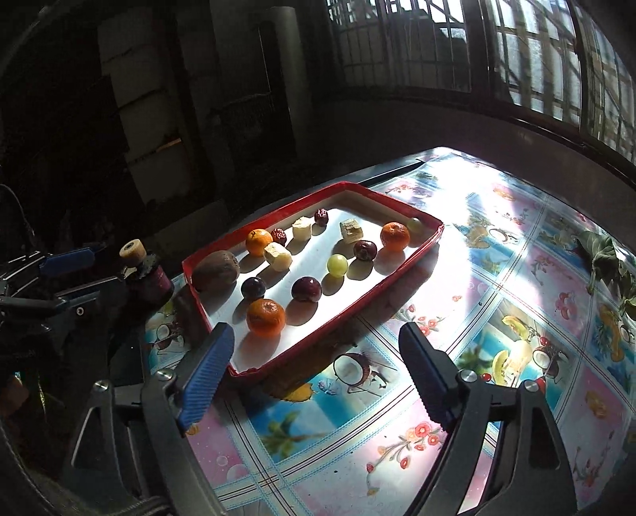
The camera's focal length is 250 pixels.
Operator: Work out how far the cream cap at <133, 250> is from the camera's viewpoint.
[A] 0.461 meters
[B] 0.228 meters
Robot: B
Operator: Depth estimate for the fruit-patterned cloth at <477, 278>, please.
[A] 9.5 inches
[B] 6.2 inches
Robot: A
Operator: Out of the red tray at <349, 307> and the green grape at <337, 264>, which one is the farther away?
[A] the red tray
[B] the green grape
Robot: B
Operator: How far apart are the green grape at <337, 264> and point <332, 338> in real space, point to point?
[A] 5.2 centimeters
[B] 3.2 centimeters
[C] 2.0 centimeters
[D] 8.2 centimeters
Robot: D
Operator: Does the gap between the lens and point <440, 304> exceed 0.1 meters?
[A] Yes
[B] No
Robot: A
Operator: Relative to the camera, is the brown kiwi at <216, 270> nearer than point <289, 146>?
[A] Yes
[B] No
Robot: A
